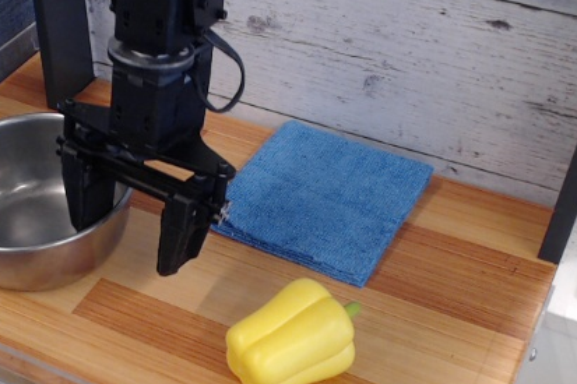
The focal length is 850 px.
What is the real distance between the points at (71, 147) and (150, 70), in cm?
7.2
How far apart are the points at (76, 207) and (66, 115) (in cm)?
4.8
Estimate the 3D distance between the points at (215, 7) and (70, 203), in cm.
12.6
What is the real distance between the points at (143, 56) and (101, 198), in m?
0.101
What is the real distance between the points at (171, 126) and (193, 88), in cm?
2.2
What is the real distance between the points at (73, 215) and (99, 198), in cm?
1.8
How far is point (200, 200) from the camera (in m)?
0.404
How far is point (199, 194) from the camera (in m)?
0.401
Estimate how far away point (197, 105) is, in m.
0.419
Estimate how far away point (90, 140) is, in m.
0.432
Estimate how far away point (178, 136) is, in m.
0.415
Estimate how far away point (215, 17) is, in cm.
39.1
